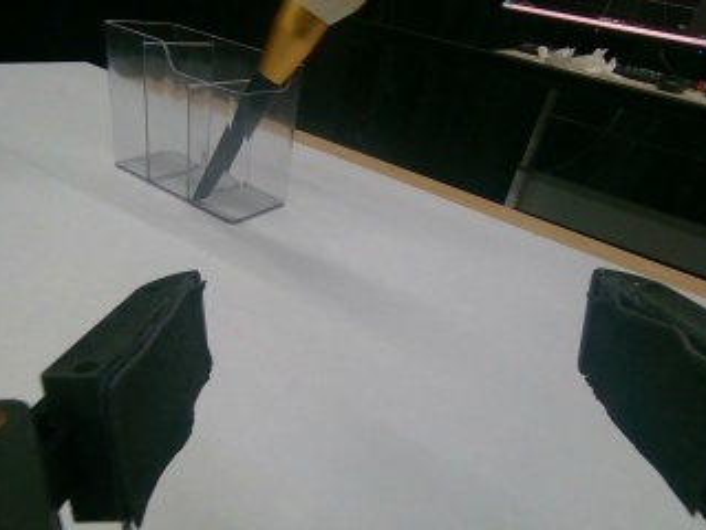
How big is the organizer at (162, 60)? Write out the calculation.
Physical size ≈ 12.3 cm
Edges: (186, 199), (205, 34)
Apparent size = √((205 − 186)² + (199 − 34)²) = 166 px
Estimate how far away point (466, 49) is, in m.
1.083
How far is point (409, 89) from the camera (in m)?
1.720
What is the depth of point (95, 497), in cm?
6.3
